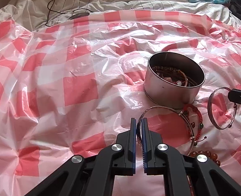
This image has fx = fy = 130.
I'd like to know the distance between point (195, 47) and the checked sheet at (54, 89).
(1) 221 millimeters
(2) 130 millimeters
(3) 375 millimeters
3
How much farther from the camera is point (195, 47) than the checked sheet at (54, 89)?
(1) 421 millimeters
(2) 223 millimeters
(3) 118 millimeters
3
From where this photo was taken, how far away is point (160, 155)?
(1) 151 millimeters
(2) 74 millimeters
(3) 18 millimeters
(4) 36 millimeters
2
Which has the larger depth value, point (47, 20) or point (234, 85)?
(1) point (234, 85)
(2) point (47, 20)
2
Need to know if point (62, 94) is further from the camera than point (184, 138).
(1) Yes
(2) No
1
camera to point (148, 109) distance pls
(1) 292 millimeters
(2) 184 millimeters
2
